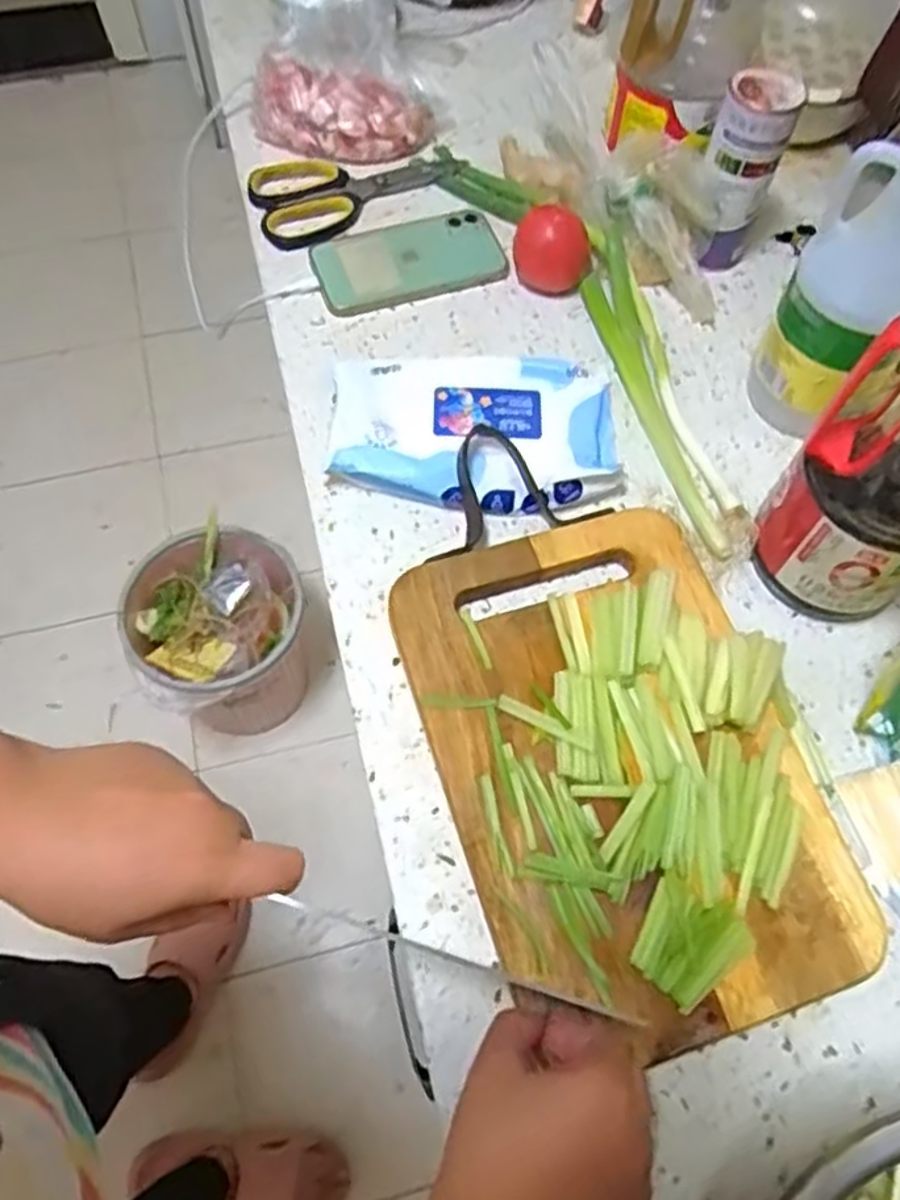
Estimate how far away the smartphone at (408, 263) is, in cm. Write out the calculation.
Edges: (318, 284), (500, 244)
True span parallel to the image plane ≈ 15.1 cm
Span in pixels = √((500 - 318)² + (284 - 244)²) = 186 px
Focal length ≈ 830 px
Distance from the camera = focal length × true span / span in pixels = 830 × 15.1 / 186 = 67.4 cm
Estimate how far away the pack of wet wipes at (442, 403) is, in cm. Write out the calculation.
Edges: (330, 436), (616, 436)
True span parallel to the image plane ≈ 20.1 cm
Span in pixels = 616 - 330 = 286 px
Distance from the camera = focal length × true span / span in pixels = 830 × 20.1 / 286 = 58.3 cm
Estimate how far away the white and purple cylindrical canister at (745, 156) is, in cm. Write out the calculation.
Edges: (777, 69), (701, 266)
True span parallel to the image plane ≈ 16.2 cm
Span in pixels = √((777 - 701)² + (266 - 69)²) = 211 px
Distance from the camera = focal length × true span / span in pixels = 830 × 16.2 / 211 = 63.7 cm
